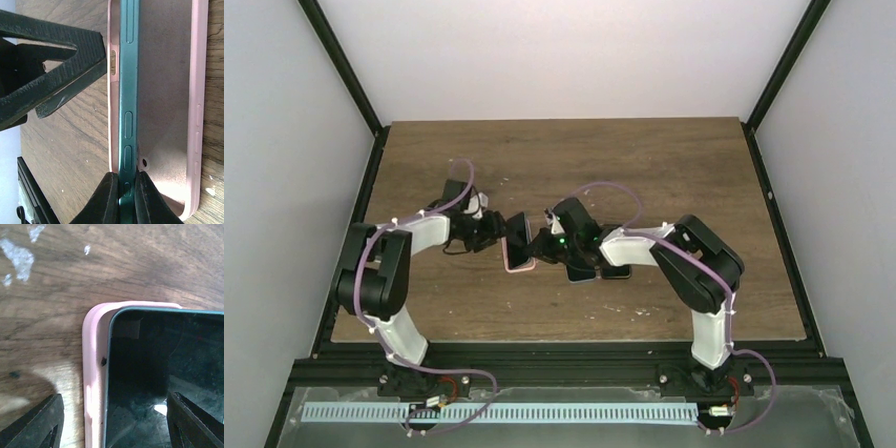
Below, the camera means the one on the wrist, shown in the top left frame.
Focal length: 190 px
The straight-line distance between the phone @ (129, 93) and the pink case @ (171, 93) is 0.050 m.
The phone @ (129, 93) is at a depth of 0.077 m.
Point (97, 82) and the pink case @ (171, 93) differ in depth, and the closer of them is the pink case @ (171, 93).
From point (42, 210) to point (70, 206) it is 0.154 m.
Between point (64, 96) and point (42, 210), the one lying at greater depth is point (42, 210).
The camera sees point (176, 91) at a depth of 0.114 m.
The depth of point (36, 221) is 0.399 m.
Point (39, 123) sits 0.357 m from the camera.
